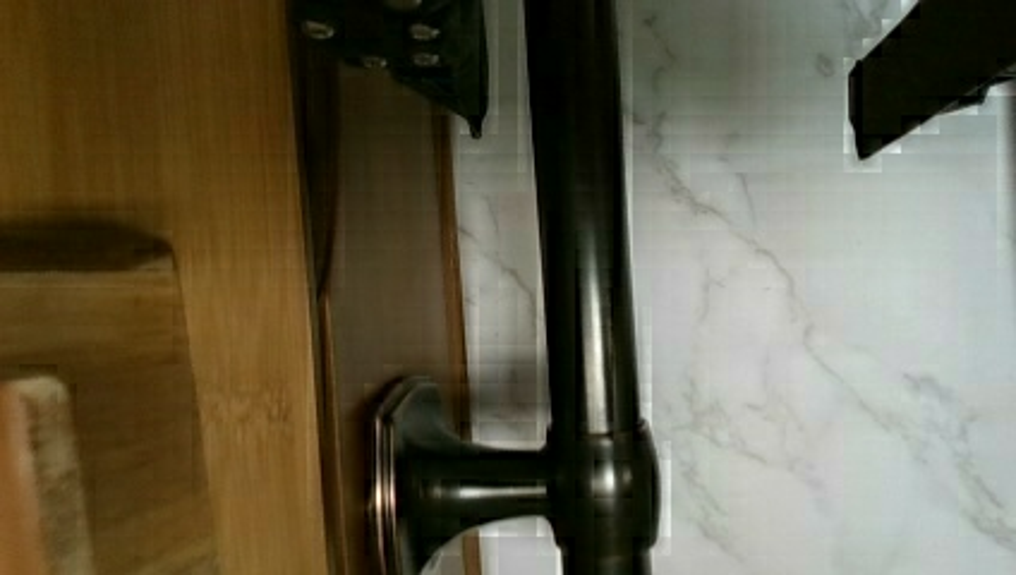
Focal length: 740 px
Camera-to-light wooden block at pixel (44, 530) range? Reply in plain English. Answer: Estimated at 102 millimeters.
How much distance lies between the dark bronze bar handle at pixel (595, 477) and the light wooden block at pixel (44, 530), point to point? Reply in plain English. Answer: It's about 108 millimeters.
